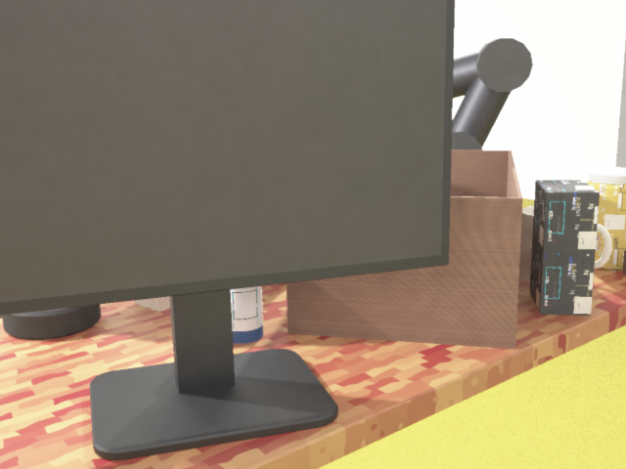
- What is the depth value of the monitor at column 163, row 177? I need it in mm. Answer in JSON.
- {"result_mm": 653}
- What is the depth value of the box at column 563, row 246? I need it in mm. Answer in JSON.
- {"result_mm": 913}
- What is the depth value of the jar at column 617, row 211? I need it in mm. Answer in JSON.
- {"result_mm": 1081}
- What is the depth value of point column 245, row 337? I need it in mm. Answer in JSON.
- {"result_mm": 859}
- What is the depth value of point column 209, row 191? I need it in mm. Answer in JSON.
- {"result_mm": 668}
